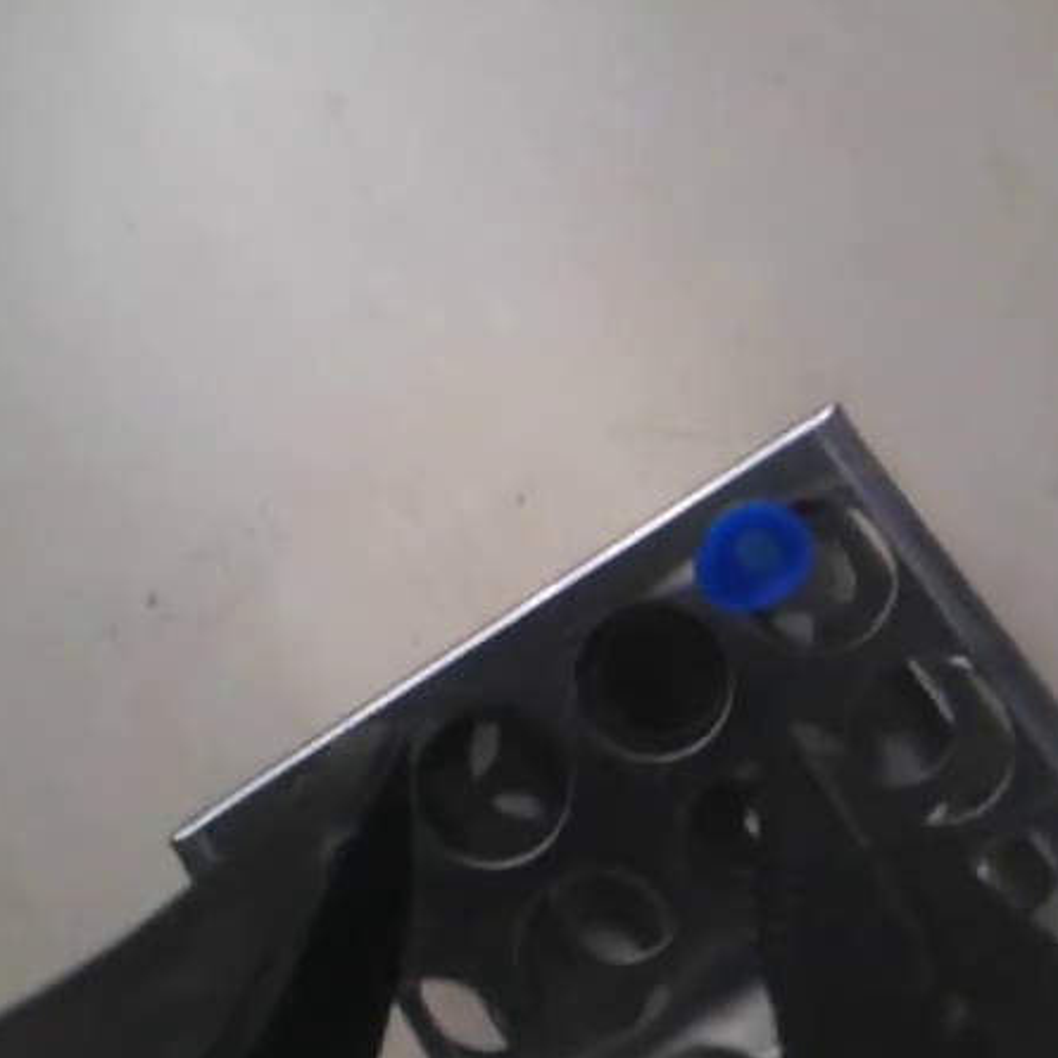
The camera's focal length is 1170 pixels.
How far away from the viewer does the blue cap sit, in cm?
15.8
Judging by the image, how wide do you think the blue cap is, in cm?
1.5
